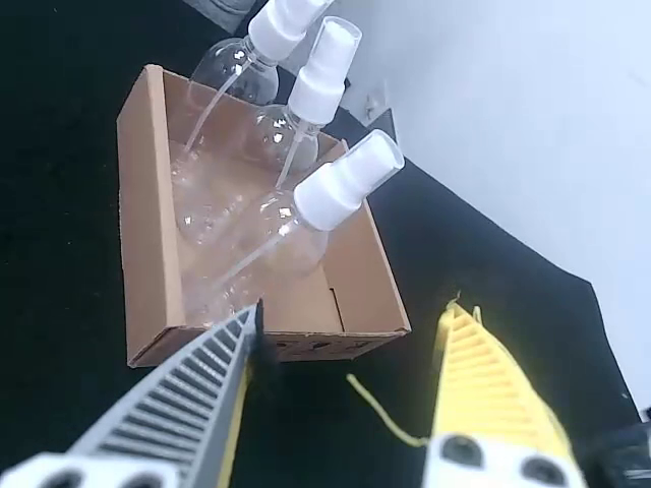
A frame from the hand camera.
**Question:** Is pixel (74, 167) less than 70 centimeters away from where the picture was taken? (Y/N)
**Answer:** Y

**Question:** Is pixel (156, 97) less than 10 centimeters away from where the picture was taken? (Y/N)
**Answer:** N

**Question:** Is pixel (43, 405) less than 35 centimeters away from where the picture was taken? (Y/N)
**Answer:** Y

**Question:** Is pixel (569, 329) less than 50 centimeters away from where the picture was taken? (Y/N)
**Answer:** N

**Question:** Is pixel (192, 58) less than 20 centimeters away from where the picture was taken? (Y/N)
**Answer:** N

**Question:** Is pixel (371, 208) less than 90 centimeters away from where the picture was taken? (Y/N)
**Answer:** Y

